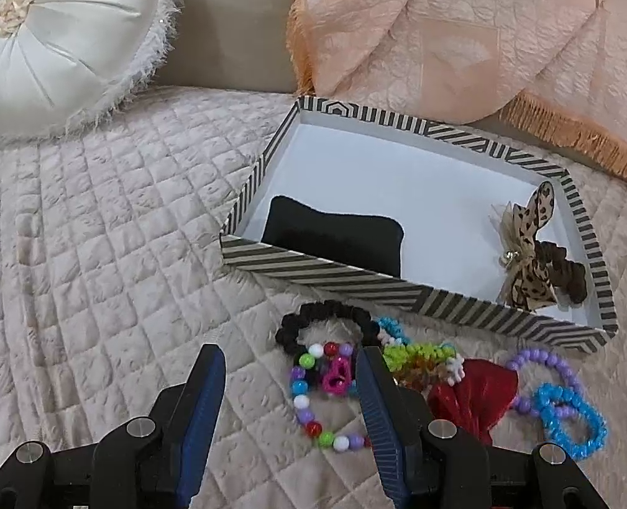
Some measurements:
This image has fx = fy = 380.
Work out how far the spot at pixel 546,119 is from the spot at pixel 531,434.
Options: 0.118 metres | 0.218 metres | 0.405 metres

0.405 metres

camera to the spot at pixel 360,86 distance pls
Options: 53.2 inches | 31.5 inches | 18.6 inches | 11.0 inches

18.6 inches

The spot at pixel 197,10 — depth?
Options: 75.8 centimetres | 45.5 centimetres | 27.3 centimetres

45.5 centimetres

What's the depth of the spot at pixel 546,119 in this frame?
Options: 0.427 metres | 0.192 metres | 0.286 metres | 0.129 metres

0.427 metres

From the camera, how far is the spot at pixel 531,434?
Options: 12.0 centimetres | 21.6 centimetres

21.6 centimetres

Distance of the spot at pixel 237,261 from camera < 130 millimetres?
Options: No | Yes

No

